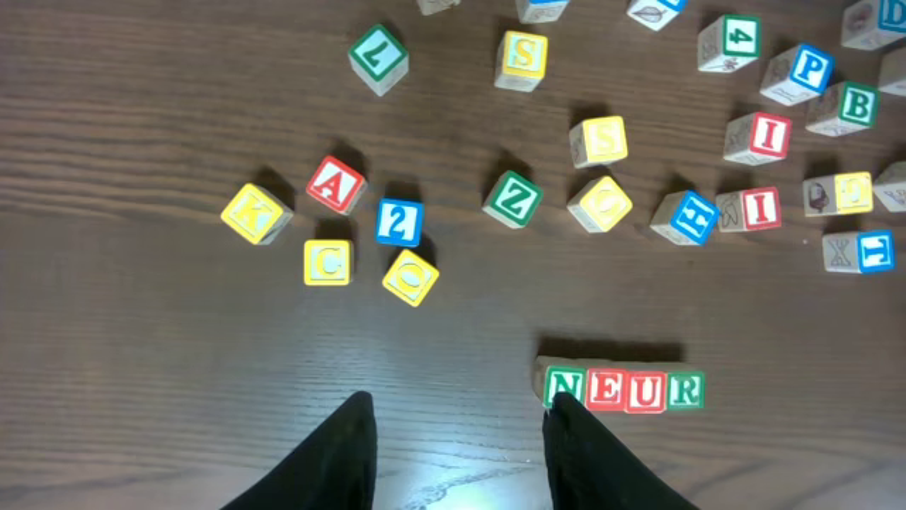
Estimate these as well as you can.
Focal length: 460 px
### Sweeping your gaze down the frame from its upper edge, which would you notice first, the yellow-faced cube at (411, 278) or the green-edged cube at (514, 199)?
The green-edged cube.

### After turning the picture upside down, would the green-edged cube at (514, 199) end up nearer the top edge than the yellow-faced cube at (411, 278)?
No.

